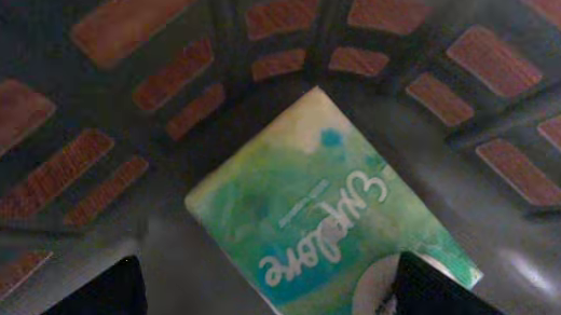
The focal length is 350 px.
closer one (point [218, 292], point [396, 246]): point [396, 246]
distance from camera to point [181, 291]: 0.114 metres
camera depth of point [402, 245]: 0.088 metres
point [396, 246] ↔ point [392, 185] distance: 0.015 metres
point [181, 291] to point [218, 292] straight line: 0.012 metres
point [109, 314] depth (from camera): 0.076 metres
